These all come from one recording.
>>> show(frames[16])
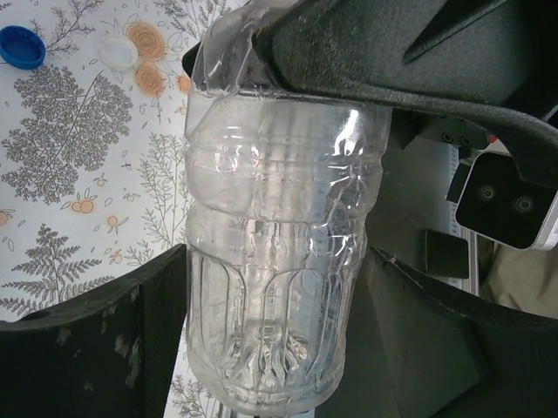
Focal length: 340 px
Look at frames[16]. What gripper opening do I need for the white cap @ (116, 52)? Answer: About 3.4 centimetres
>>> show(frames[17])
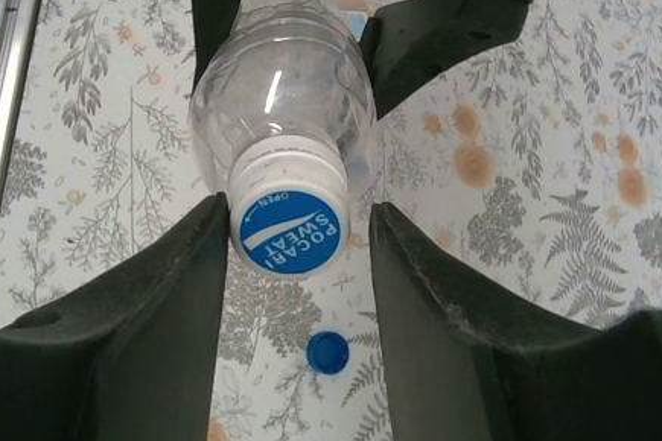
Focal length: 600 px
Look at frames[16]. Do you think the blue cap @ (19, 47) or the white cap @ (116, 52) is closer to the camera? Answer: The blue cap
